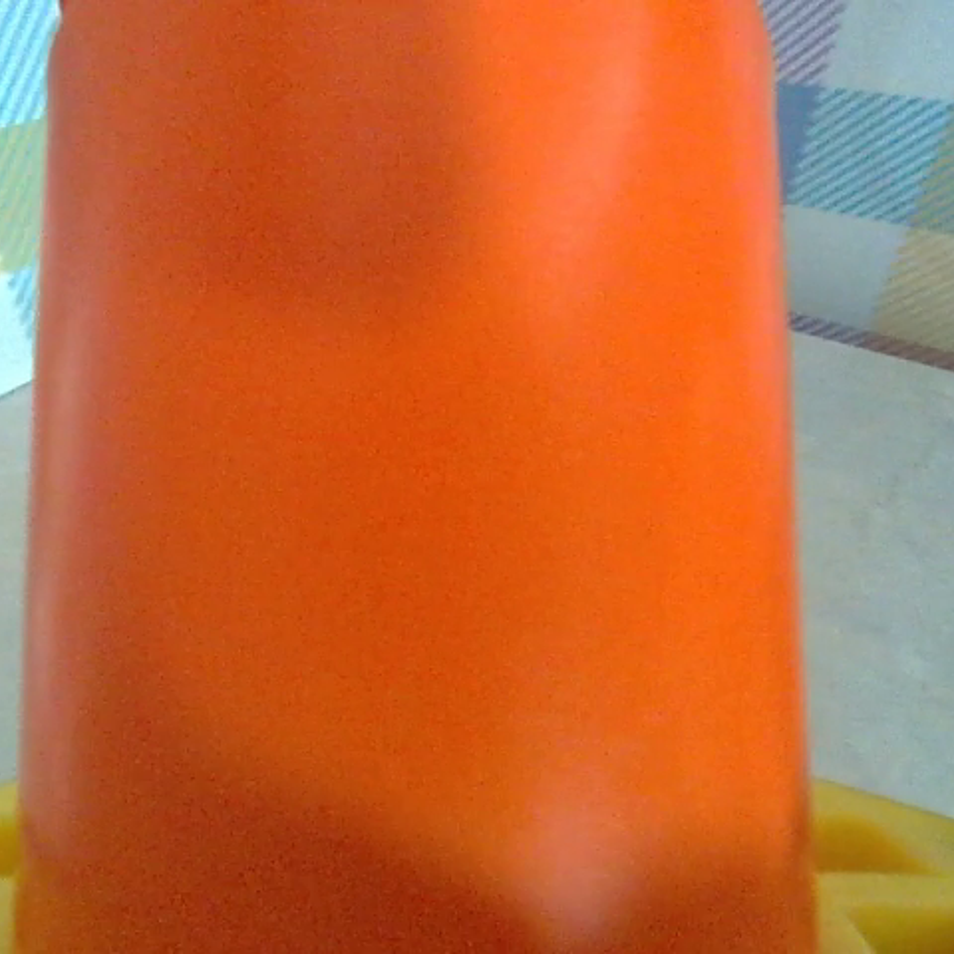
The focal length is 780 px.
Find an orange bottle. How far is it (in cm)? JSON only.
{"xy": [410, 660], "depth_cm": 4.9}
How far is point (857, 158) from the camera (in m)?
0.587
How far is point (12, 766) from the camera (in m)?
0.322
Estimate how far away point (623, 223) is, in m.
0.051
